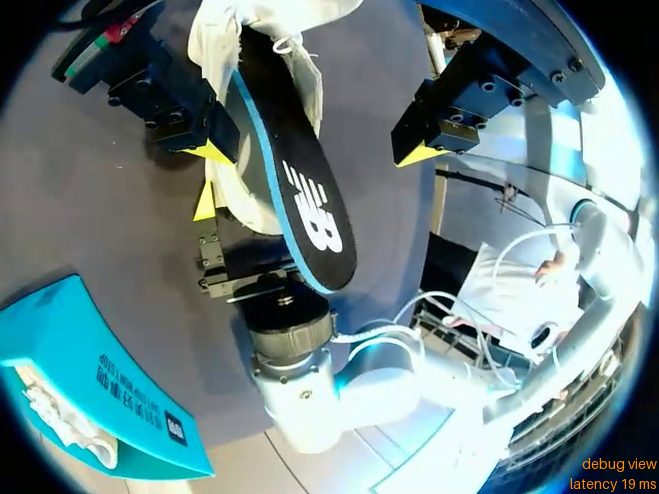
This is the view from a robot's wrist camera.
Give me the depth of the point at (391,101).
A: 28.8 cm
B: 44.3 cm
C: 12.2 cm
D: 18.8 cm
A

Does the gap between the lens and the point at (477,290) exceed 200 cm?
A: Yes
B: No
B

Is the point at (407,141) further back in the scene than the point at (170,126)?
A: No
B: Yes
B

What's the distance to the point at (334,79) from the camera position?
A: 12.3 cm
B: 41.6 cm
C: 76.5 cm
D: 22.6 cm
D

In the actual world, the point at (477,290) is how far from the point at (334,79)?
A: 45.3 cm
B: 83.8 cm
B

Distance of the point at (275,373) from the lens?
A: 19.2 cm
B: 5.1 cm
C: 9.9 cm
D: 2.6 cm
A

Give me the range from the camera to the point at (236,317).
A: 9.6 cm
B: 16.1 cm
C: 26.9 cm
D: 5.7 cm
C

